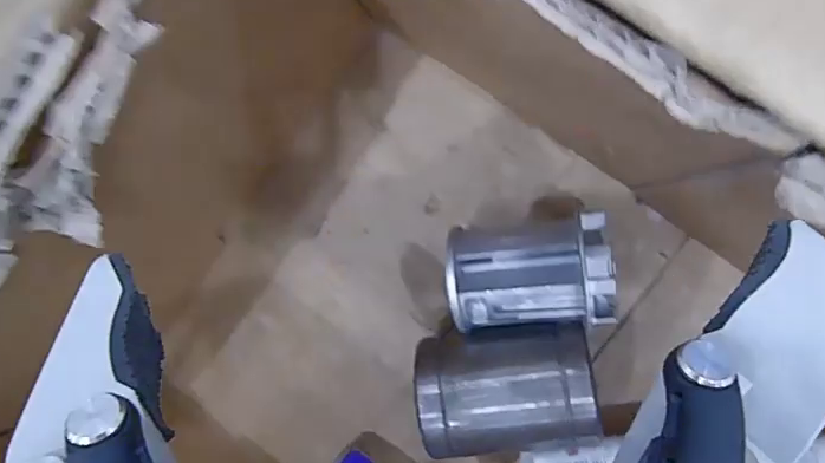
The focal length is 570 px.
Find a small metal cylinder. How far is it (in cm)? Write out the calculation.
Location: (491, 390)
Edge pixels: (415, 399), (591, 377)
Size in pixels = √((591 - 415)² + (399 - 377)²) = 177 px
Actual size ≈ 6.9 cm
Depth = focal length × actual size / size in pixels = 570 × 6.9 / 177 = 22.2 cm
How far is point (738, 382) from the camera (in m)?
0.079
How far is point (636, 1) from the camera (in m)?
0.107
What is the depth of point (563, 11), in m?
0.114
